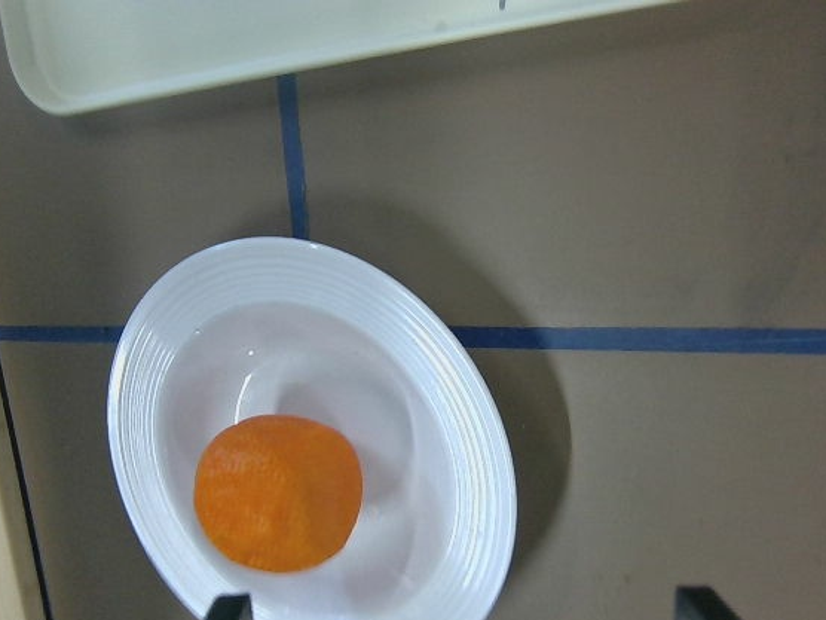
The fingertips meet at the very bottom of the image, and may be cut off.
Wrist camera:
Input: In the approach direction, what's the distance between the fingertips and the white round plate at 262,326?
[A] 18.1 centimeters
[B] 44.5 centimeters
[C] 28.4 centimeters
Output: A
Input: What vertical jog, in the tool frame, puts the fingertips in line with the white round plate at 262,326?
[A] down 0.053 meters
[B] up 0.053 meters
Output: B
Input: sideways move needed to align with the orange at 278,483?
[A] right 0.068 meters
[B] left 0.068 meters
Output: B
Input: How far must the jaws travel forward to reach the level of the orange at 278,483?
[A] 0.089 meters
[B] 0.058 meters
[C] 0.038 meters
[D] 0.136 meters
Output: D
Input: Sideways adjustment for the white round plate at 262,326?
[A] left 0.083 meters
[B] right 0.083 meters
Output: A
